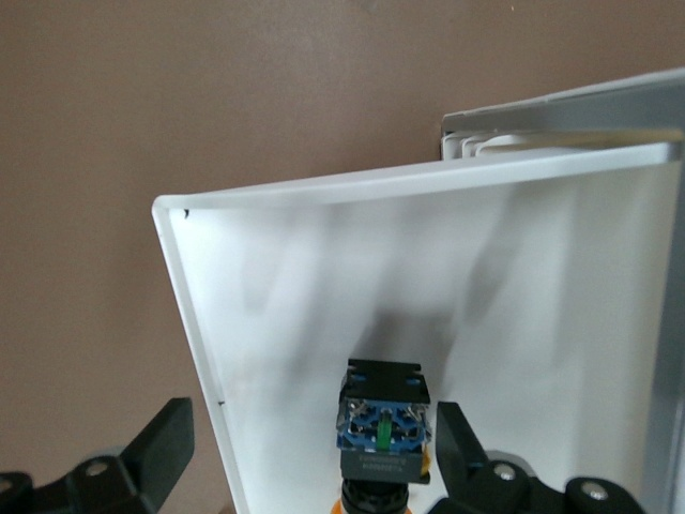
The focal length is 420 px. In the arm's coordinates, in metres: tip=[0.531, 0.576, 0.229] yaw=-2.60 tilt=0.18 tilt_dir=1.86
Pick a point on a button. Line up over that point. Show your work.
Button: at (384, 422)
Going straight down, the gripper lands at: (323, 373)
Error right in the picture ≈ 0.026 m
Error up in the picture ≈ -0.002 m
Picture right, in the arm's axes = (cos(yaw), sin(yaw)) = (cos(-2.60), sin(-2.60)) = (-0.857, -0.516)
Picture up, in the arm's axes = (-sin(yaw), cos(yaw)) = (0.516, -0.857)
Move = error right · picture right + error up · picture up = 0.026 · (-0.857, -0.516) + (-0.002) · (0.516, -0.857) = (-0.023, -0.012) m
Target = tip + move = (0.531, 0.576) + (-0.023, -0.012) = (0.508, 0.564) m
Distance to move = √((-0.023)² + (-0.012)²) = 0.026 m
Lined up to begin with (within 0.02 m)? 0.026 ≥ 0.02, so no
